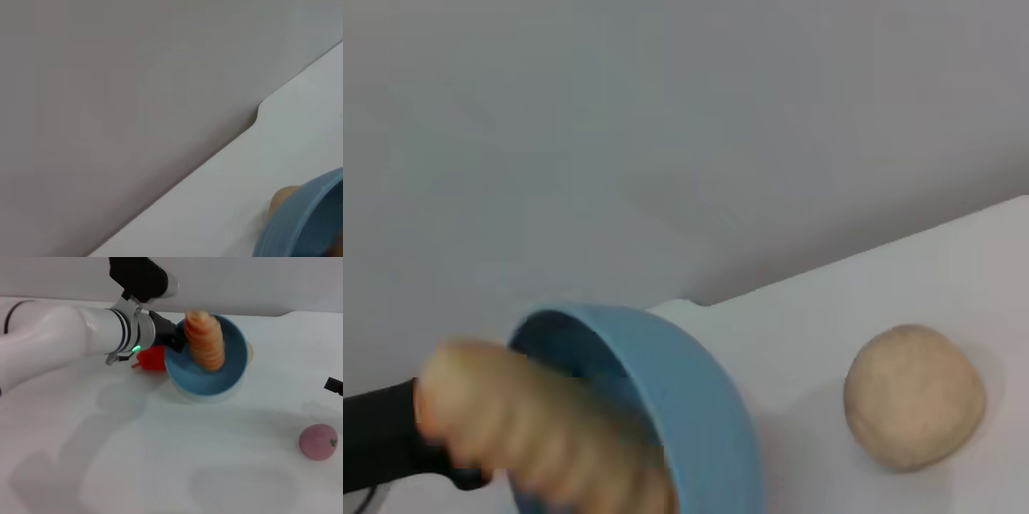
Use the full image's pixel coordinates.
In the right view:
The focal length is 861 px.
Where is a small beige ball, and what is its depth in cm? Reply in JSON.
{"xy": [914, 396], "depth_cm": 36.0}
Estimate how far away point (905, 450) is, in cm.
36.2
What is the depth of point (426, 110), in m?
0.623
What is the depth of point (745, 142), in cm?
53.5
